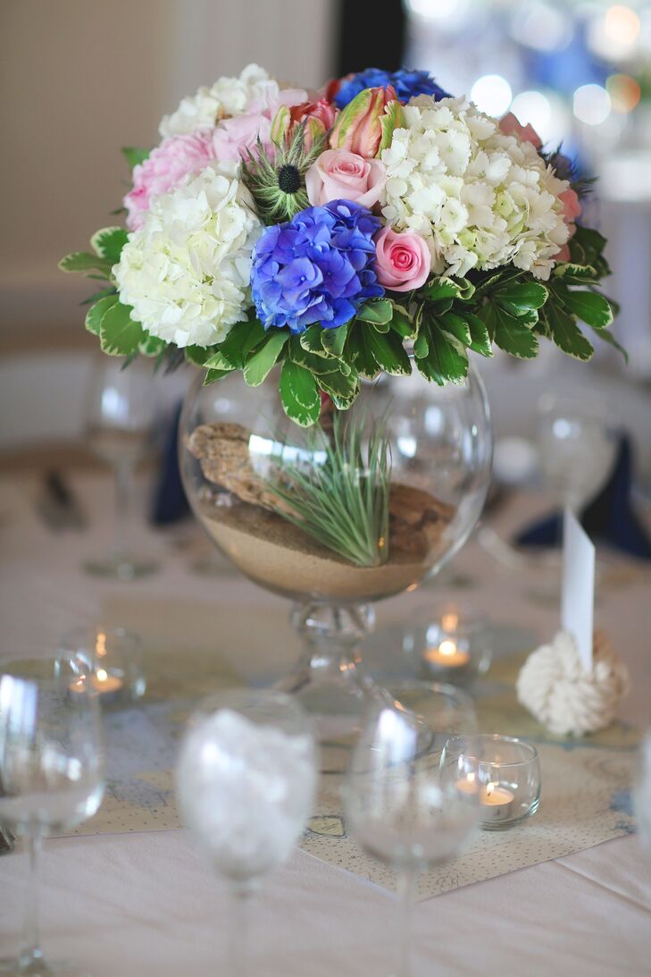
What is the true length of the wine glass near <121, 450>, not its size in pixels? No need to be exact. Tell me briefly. Measured end to end, the wine glass near <121, 450> is approximately 0.2 m.
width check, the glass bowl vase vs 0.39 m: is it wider No.
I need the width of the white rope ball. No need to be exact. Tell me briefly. For the white rope ball, the width is 0.1 m.
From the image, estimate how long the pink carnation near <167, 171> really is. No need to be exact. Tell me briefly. The span of the pink carnation near <167, 171> along its longest direction is 0.1 m.
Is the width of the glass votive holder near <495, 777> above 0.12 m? No.
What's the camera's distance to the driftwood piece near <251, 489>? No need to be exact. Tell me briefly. The driftwood piece near <251, 489> is at a depth of 1.4 m.
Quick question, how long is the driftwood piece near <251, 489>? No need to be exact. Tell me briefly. The longest measurement of the driftwood piece near <251, 489> is around 0.2 m.
